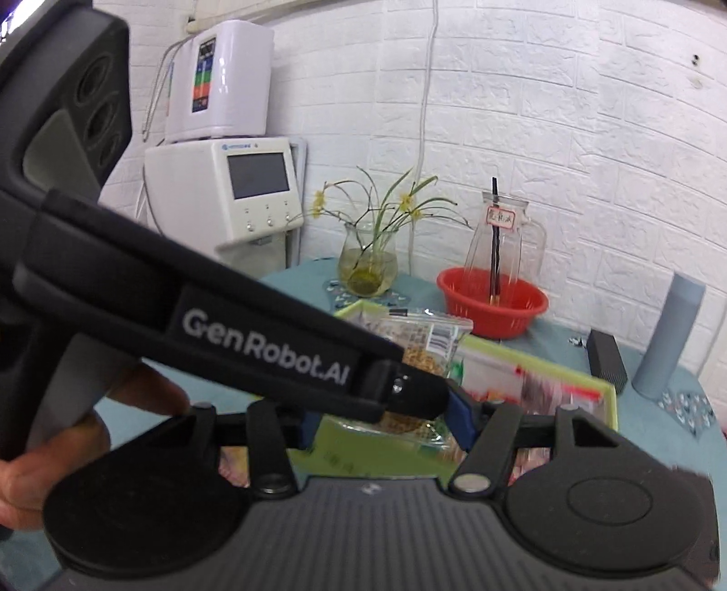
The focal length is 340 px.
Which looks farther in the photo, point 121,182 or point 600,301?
point 121,182

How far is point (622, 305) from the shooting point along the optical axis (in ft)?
1.62

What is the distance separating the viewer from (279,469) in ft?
0.20

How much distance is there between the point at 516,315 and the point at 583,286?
20.0 centimetres

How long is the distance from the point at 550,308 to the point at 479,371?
34.6 cm

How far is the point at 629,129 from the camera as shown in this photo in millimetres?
392

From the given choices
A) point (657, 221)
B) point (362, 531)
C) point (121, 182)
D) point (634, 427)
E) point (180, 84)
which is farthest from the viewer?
point (121, 182)

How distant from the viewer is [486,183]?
567 millimetres

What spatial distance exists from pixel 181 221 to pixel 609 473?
0.86 metres

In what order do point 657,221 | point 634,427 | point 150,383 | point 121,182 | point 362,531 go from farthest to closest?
point 121,182 > point 657,221 > point 634,427 > point 150,383 > point 362,531

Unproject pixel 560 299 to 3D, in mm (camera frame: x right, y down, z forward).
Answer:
(340, -5, 559)

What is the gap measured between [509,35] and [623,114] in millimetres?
247

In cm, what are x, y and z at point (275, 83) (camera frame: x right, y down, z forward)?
(-26.3, -57.7, 72.8)

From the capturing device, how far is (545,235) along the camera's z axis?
1.528ft

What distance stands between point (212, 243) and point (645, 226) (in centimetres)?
84.4

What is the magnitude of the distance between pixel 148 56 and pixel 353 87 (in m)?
0.71

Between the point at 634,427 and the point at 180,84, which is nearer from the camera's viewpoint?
the point at 634,427

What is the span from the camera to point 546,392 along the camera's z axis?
0.22m

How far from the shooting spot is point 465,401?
0.11 metres

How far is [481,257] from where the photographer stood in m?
0.53

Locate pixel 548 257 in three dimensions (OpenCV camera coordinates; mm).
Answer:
(311, -81, 550)

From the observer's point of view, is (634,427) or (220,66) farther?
(220,66)

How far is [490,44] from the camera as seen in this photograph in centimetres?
46.1
